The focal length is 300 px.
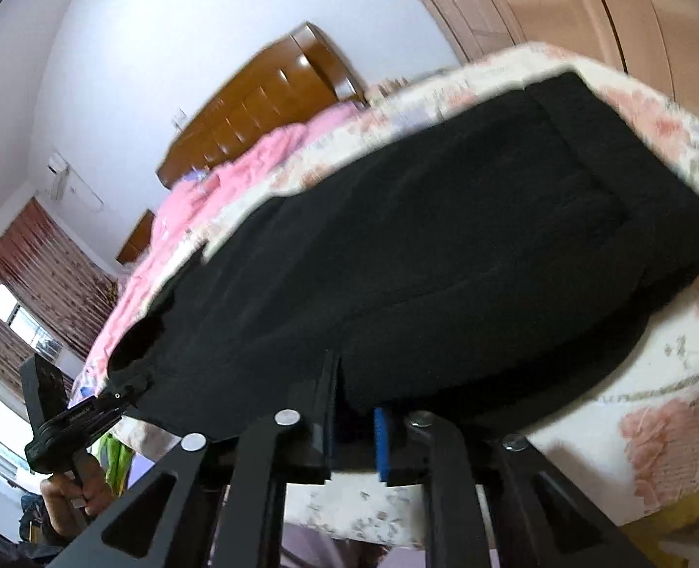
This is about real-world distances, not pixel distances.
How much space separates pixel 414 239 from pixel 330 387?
0.094 m

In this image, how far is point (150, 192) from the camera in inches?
94.67

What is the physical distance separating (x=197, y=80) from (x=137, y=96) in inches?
25.84

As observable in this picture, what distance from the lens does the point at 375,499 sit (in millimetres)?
103

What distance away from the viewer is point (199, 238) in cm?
71.3

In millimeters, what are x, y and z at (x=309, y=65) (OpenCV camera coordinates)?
(-229, -1234, 1369)

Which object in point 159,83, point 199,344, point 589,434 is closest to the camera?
point 589,434

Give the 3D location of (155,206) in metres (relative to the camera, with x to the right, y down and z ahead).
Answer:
(-1.971, -0.788, 2.546)

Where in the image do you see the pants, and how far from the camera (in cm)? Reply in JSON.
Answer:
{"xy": [424, 255], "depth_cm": 14.7}

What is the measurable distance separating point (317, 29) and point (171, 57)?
3.619 ft

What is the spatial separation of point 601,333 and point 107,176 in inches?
143.42

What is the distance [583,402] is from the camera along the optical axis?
0.081 m

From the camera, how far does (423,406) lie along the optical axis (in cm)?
9.8

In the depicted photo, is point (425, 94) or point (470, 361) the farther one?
point (425, 94)

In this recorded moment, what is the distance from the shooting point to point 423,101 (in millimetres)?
352

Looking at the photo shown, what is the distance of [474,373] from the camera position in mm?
93

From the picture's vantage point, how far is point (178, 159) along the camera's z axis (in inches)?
79.10

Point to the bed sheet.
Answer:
(667, 378)

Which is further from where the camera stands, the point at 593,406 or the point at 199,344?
the point at 199,344
